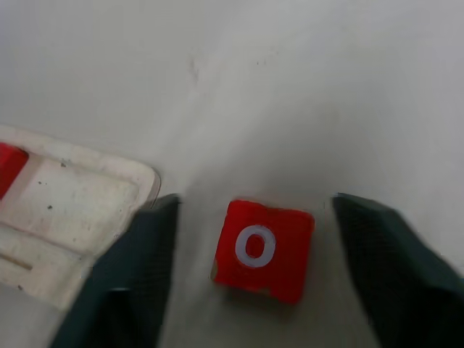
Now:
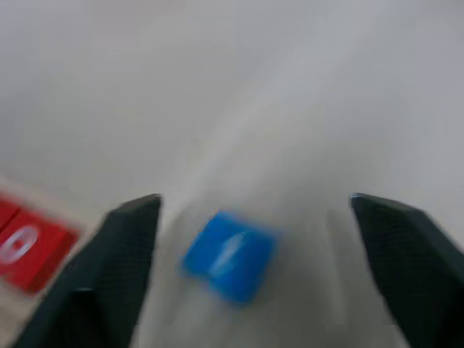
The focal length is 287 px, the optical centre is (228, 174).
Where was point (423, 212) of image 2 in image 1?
on the gripper
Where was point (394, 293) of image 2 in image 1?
on the gripper
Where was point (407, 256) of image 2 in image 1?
on the gripper
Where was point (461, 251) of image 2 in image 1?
on the gripper
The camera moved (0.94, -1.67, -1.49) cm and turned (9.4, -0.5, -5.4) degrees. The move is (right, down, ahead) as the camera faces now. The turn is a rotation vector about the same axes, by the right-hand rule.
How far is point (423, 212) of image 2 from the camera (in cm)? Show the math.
In image 1: it moves with the camera, so can't triangulate
Depth by eye ≈ 7.4 cm
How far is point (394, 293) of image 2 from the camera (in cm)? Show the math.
In image 1: it moves with the camera, so can't triangulate
Depth by eye ≈ 7.5 cm
